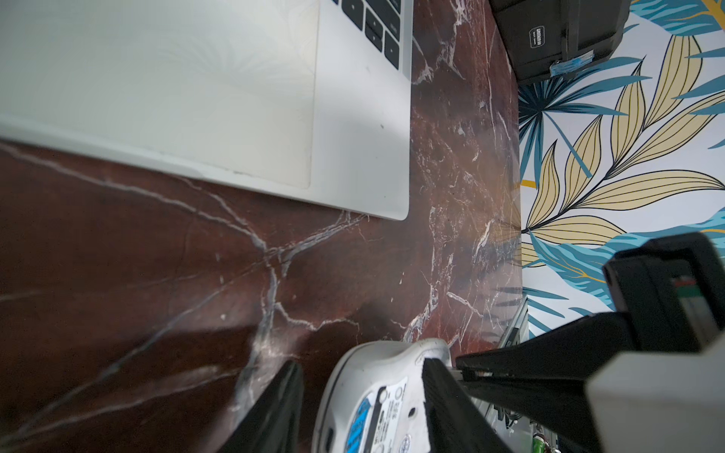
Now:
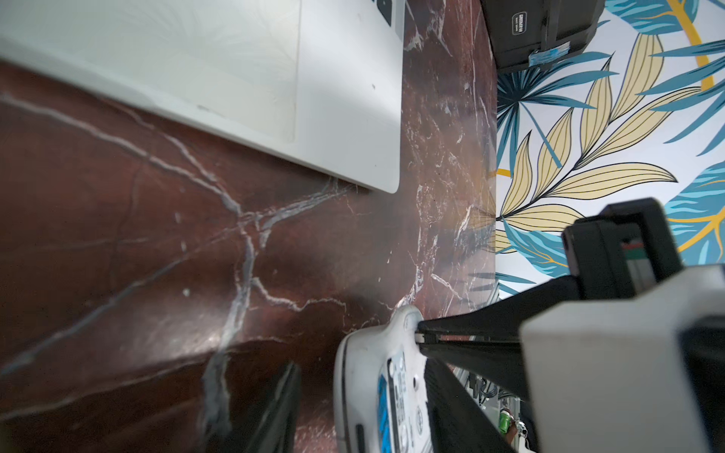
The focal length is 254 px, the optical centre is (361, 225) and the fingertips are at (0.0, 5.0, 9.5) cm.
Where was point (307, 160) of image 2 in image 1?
[321, 201]
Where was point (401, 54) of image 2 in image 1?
[409, 89]
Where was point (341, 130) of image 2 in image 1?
[351, 171]
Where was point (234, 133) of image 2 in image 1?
[261, 188]
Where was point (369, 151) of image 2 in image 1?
[378, 185]
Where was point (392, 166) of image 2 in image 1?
[401, 195]
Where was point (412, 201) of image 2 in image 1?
[425, 222]
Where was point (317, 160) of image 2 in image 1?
[330, 200]
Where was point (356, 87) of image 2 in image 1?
[365, 130]
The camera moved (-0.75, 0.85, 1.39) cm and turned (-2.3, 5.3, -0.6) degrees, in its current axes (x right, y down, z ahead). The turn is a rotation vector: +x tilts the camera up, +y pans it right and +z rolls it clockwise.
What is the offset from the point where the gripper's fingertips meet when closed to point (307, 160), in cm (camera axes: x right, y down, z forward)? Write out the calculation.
Match in image 1: (321, 201)
Lens distortion: small, but non-square pixels can throw off triangulation
Estimated depth ≈ 10.0 cm
Right of the camera ≈ -2.1 cm
Down from the camera ≈ -2.4 cm
From the fingertips = (right, down, depth) − fingertips = (-2.1, -2.4, 10.0) − (0.0, 5.0, 9.5) = (-2.1, -7.4, 0.5) cm
Between the fingers? no
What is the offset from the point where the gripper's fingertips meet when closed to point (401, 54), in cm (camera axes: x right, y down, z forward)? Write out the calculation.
Match in image 1: (409, 89)
Lens distortion: small
Without the rotation = (409, 89) rotated by (2.3, -5.3, 0.6) degrees = (387, 78)
Disparity in y = 78 − 54 = 24 px
Pixels from centre = 78 − 225 = -147 px
Depth = (focal length × move down − pixels from centre × move ahead) / disparity = (254 × 0.85 − (-147) × 1.39) / 24 = (215.9 − (-204.33)) / 24 = 420.23 / 24 = 17.5 cm
Right of the camera ≈ 2.7 cm
Down from the camera ≈ -11.1 cm
From the fingertips = (right, down, depth) − fingertips = (2.7, -11.1, 17.5) − (0.0, 5.0, 9.5) = (2.7, -16.1, 8.0) cm
Between the fingers? no
